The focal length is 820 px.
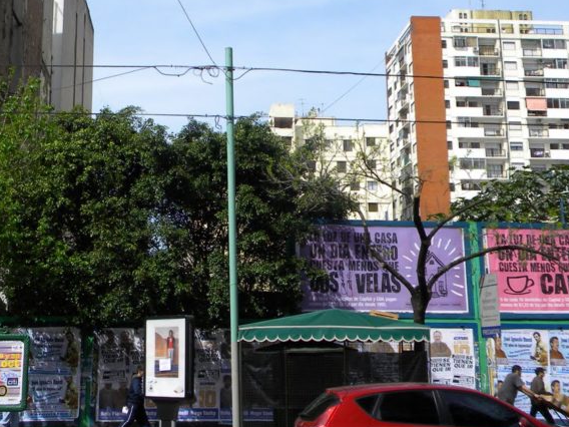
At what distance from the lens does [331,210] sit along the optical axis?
22058 millimetres

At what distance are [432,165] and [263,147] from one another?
58141mm

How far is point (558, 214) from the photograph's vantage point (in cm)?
2258

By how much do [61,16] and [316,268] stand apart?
31.2 meters

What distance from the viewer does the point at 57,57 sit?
45166 mm

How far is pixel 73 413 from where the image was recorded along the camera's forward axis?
777 inches

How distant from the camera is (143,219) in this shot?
65.7ft

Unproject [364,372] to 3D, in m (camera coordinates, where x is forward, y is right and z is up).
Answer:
(16.08, 1.52, -3.04)

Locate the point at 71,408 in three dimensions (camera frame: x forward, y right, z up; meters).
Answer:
(19.74, -5.10, -4.65)

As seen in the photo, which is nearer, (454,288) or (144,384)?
(144,384)

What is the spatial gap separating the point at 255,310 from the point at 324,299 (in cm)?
237

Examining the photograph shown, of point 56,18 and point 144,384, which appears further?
point 56,18

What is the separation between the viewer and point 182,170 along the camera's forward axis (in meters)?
20.2

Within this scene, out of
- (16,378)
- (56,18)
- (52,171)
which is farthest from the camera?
(56,18)

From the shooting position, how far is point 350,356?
15.9 m

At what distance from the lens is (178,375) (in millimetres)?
15738

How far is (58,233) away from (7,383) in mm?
4669

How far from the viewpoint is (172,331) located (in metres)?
15.9

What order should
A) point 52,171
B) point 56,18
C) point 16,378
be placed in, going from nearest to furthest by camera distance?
1. point 16,378
2. point 52,171
3. point 56,18

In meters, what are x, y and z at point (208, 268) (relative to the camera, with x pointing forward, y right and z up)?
(19.98, -1.84, -1.32)

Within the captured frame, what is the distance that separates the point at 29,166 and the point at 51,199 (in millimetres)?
973

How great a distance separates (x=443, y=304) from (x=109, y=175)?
9.38 m

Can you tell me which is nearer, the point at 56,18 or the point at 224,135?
the point at 224,135
